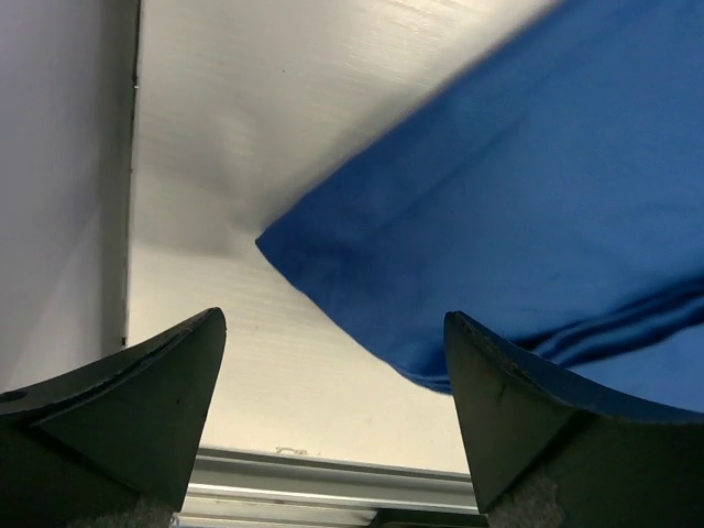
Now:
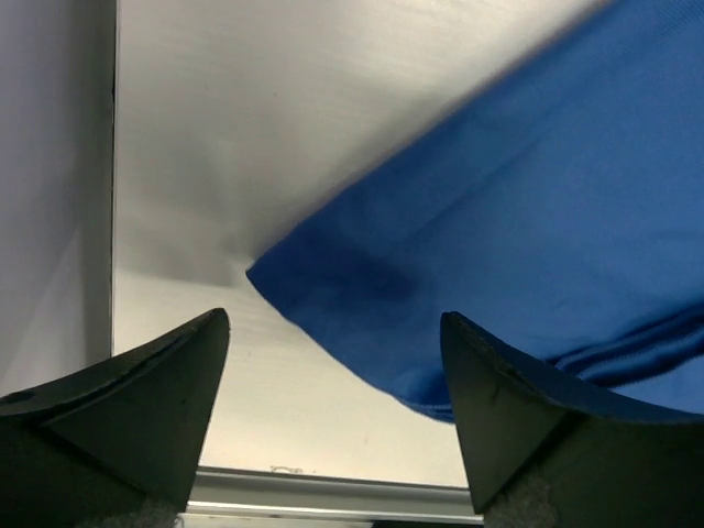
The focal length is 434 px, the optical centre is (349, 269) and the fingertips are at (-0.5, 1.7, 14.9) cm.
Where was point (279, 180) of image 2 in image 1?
[283, 158]
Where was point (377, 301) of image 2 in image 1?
[378, 272]
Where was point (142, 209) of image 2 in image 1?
[158, 187]
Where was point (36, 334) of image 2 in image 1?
[53, 317]
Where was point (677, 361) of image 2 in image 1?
[668, 332]
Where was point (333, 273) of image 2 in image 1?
[336, 244]
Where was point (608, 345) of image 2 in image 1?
[603, 319]
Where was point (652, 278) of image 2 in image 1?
[645, 253]
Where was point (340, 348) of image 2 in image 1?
[345, 318]
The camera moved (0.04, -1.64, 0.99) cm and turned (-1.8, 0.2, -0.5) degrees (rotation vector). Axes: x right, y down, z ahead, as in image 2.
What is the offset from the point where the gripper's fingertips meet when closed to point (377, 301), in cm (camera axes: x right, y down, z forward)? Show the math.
Match in image 1: (378, 272)
Lens distortion: small
With the camera's turn undone = (378, 272) rotated by (1.8, -0.2, 0.5) degrees = (377, 259)
Parallax in y = 259 − 301 = -42 px
Pixels from centre = 259 − 269 = -10 px
Depth = (focal length × move down − pixels from centre × move ahead) ÷ parallax = (434 × (-1.64) − (-10) × 0.99) ÷ (-42) = (-711.76 − (-9.9)) ÷ (-42) = -701.86 ÷ (-42) = 16.7 cm
Right of the camera = (x − centre x) × depth ÷ focal length = (377 − 349) × 16.7 ÷ 434 = 1.1 cm
Down from the camera = (y − centre y) × depth ÷ focal length = (301 − 269) × 16.7 ÷ 434 = 1.2 cm
From the fingertips = (right, down, depth) − fingertips = (1.1, 1.2, 16.7) − (-0.5, 1.7, 14.9) = (1.6, -0.5, 1.8) cm
Would the fingertips close on that exact spot? maybe
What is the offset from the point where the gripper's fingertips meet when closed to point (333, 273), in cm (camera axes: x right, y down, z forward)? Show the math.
Match in image 1: (336, 244)
Lens distortion: small
With the camera's turn undone = (336, 244) rotated by (1.8, -0.2, 0.5) degrees = (335, 230)
Parallax in y = 230 − 273 = -43 px
Pixels from centre = 230 − 269 = -39 px
Depth = (focal length × move down − pixels from centre × move ahead) ÷ parallax = (434 × (-1.64) − (-39) × 0.99) ÷ (-43) = (-711.76 − (-38.61)) ÷ (-43) = -673.15 ÷ (-43) = 15.7 cm
Right of the camera = (x − centre x) × depth ÷ focal length = (333 − 349) × 15.7 ÷ 434 = -0.6 cm
Down from the camera = (y − centre y) × depth ÷ focal length = (273 − 269) × 15.7 ÷ 434 = 0.1 cm
From the fingertips = (right, down, depth) − fingertips = (-0.6, 0.1, 15.7) − (-0.5, 1.7, 14.9) = (-0.1, -1.6, 0.8) cm
Would the fingertips close on that exact spot? no
